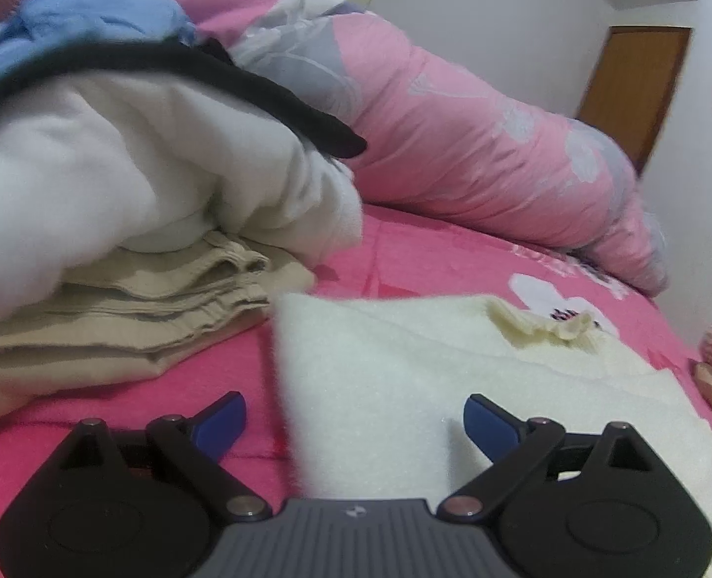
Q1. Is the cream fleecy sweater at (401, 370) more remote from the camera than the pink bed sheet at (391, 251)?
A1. Nope.

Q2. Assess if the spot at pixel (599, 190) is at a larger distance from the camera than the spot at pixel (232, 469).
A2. Yep.

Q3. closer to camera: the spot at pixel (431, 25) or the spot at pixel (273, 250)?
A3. spot at pixel (273, 250)

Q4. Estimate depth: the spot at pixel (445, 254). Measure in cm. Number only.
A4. 36.2

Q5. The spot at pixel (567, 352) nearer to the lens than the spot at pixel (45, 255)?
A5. Nope.

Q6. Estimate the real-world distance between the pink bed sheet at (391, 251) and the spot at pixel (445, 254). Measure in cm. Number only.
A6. 6.9

